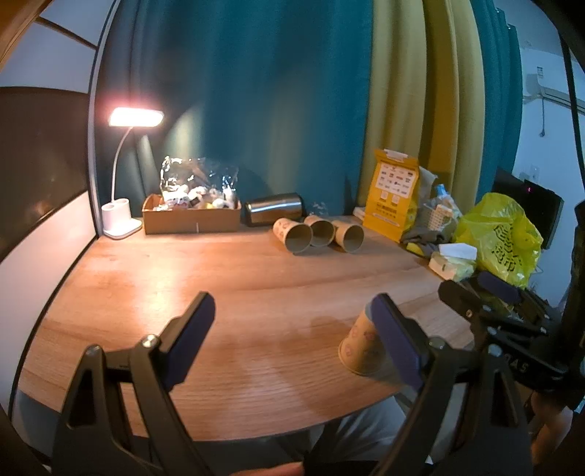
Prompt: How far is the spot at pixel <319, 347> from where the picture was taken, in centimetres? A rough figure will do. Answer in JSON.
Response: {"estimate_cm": 29}

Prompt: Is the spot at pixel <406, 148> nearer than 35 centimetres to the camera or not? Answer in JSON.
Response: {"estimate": false}

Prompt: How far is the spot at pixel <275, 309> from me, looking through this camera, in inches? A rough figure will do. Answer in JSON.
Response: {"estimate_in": 14}

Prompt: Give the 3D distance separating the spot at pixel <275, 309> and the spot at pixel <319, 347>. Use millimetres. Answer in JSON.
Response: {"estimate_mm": 97}

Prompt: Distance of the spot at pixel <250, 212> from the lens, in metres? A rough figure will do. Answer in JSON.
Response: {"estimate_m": 0.59}

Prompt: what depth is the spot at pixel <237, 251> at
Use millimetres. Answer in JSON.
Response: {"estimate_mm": 496}

